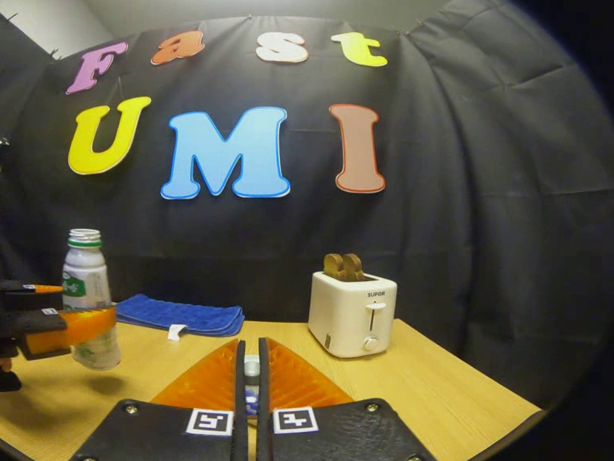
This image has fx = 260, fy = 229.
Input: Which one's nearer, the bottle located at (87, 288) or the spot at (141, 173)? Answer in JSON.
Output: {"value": "bottle located at (87, 288)"}
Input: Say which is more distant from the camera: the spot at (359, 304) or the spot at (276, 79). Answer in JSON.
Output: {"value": "spot at (276, 79)"}
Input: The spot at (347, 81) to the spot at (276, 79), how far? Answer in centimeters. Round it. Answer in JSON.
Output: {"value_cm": 24}
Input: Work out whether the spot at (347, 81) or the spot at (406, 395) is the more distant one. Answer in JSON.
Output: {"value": "spot at (347, 81)"}
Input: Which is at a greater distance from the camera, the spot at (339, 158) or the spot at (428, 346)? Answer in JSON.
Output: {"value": "spot at (339, 158)"}
